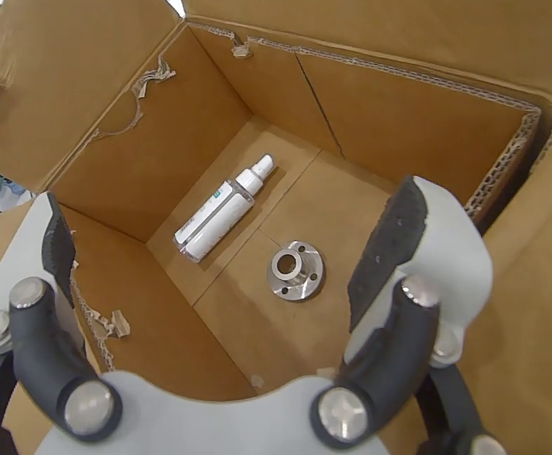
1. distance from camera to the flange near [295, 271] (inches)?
roughly 12.0 in
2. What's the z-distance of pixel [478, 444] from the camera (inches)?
roughly 2.9 in
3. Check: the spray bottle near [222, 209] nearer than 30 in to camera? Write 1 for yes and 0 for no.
1
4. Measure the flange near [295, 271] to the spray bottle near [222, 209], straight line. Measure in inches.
roughly 3.8 in
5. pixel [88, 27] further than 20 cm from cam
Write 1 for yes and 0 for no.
1
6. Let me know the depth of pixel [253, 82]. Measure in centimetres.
roughly 32.1 cm
